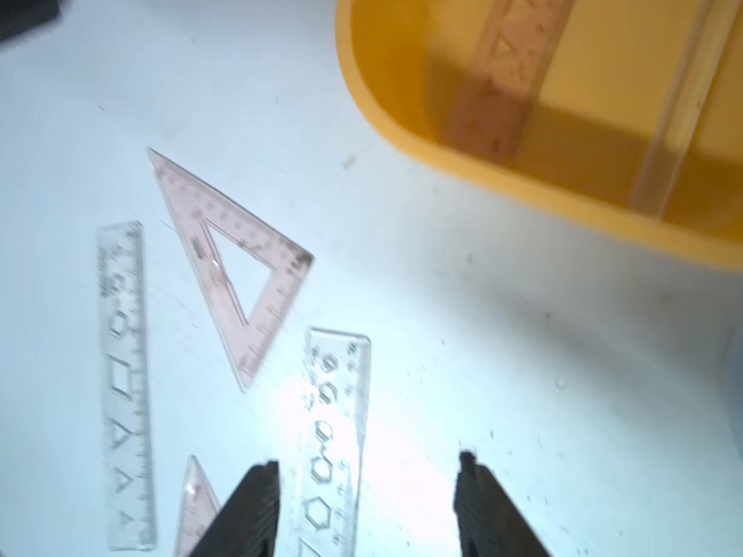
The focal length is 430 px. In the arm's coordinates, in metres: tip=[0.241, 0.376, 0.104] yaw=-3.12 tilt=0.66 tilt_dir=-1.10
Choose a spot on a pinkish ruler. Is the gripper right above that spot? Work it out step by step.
Pinkish ruler: at (205, 211)
Going straight down, the gripper lands at: (432, 397)
Gap right in the image ~ -0.118 m
Gap up in the image ~ 0.080 m
Image right, in the arm's axes = (cos(yaw), sin(yaw)) = (cos(-3.12), sin(-3.12)) = (-1.000, -0.022)
Image up, in the arm's axes = (-sin(yaw), cos(yaw)) = (0.022, -1.000)
Move = gap right * image right + gap up * image up = -0.118 * (-1.000, -0.022) + 0.080 * (0.022, -1.000) = (0.120, -0.077) m
Goal = tip + move = (0.241, 0.376) + (0.120, -0.077) = (0.361, 0.299) m
Length of the move = sqrt(0.120**2 + (-0.077)**2) = 0.143 m
Lined up (within 0.02 m)? 0.143 >= 0.02, so no
